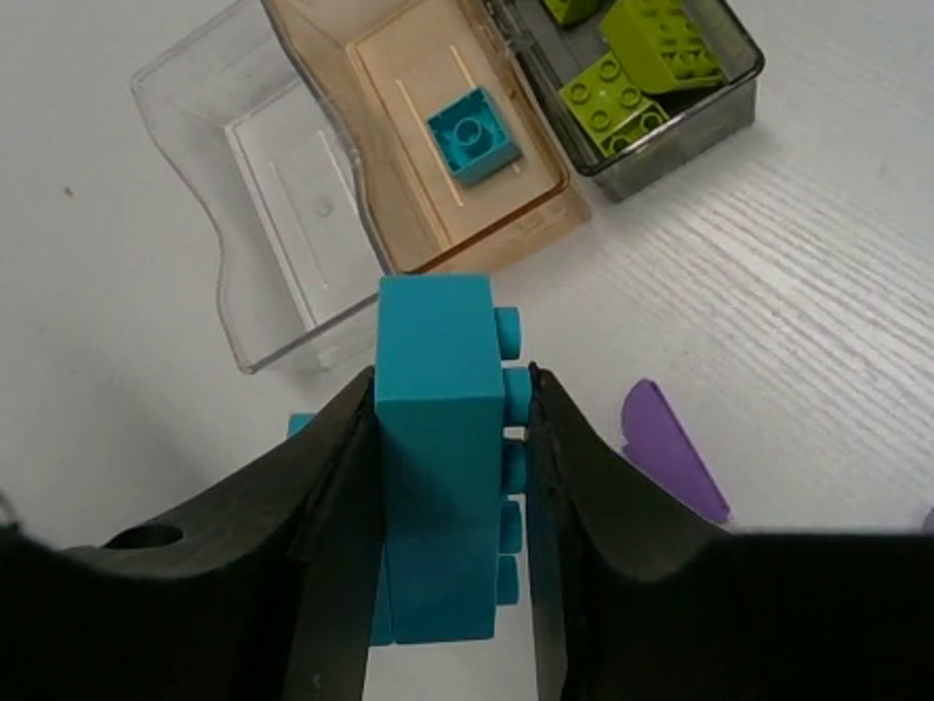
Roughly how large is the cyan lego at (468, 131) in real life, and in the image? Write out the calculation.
Actual size ≈ 3.7 cm
Opposite edges: (453, 103), (491, 173)
Size in the image = √((491 − 453)² + (173 − 103)²) = 80 px
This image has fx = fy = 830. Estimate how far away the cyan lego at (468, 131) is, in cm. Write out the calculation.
Depth = focal length × actual size / size in the image = 830 × 3.7 / 80 = 38.4 cm
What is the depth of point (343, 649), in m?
0.096
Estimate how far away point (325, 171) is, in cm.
42.6
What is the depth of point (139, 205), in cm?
46.0
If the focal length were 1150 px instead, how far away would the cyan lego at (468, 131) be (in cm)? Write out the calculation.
Depth = focal length × actual size / size in the image = 1150 × 3.7 / 80 = 53.2 cm
